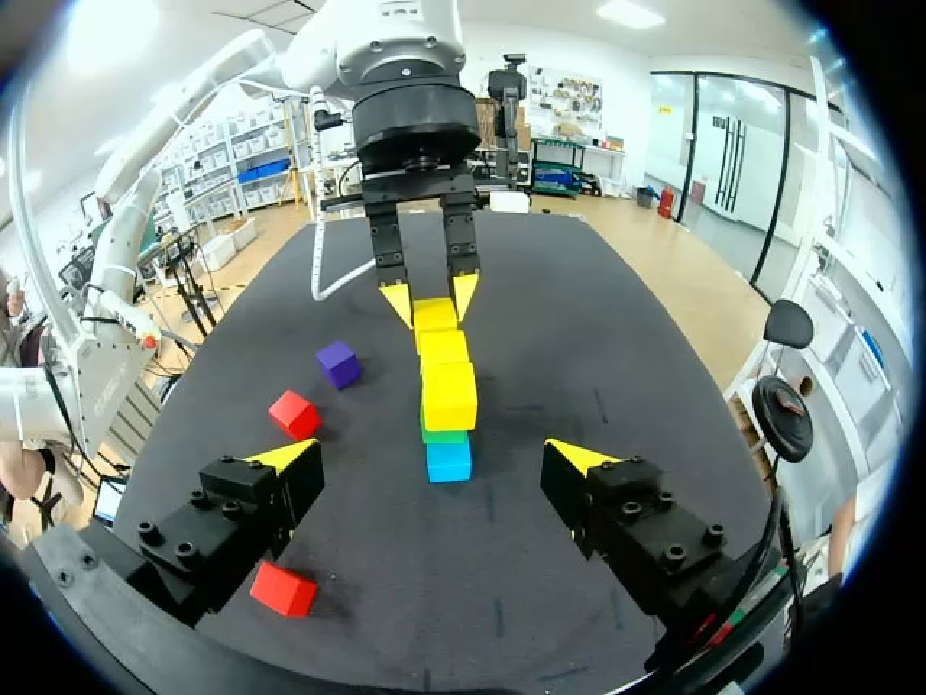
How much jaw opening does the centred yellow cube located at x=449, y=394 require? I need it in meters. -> 0.030 m
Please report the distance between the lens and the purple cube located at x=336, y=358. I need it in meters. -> 0.277 m
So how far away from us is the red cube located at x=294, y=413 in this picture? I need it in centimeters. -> 22.9 cm
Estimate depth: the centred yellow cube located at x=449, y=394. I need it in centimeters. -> 16.9 cm
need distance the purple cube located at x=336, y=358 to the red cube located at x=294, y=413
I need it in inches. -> 2.7 in
